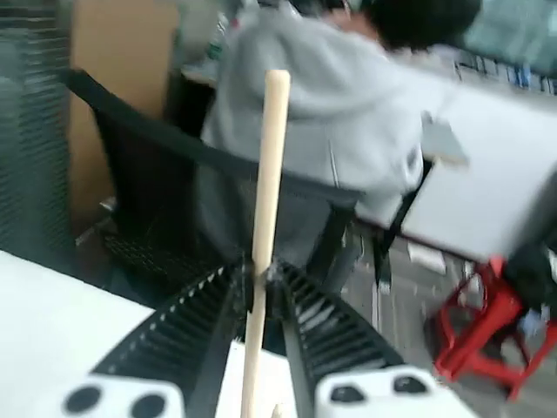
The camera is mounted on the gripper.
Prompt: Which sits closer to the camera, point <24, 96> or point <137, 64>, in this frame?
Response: Point <24, 96>.

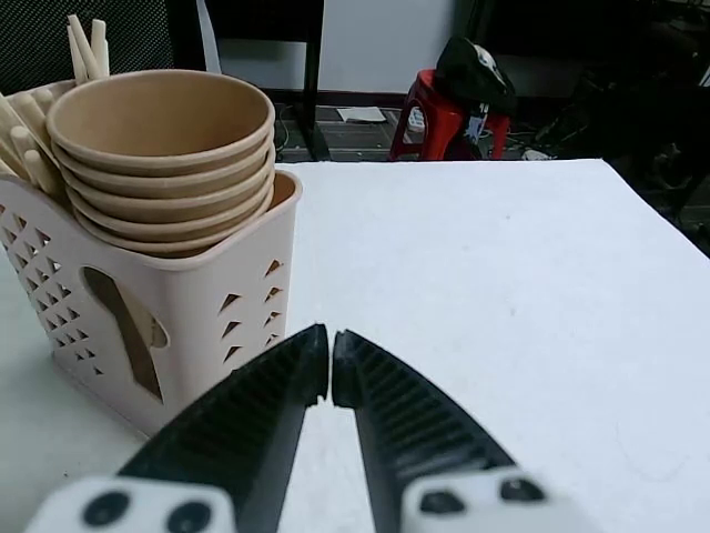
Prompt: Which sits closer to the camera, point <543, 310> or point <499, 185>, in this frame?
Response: Point <543, 310>.

